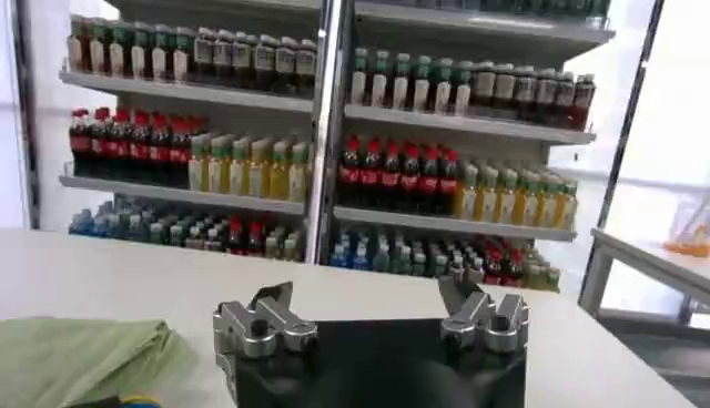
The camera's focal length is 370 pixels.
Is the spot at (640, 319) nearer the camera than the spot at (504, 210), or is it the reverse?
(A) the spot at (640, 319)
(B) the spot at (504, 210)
B
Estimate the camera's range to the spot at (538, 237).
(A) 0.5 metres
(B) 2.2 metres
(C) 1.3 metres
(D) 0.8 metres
C
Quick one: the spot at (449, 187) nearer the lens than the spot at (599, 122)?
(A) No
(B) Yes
B
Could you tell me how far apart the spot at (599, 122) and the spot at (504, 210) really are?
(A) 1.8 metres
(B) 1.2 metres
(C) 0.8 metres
C
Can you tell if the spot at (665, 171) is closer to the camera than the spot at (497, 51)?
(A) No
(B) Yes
A
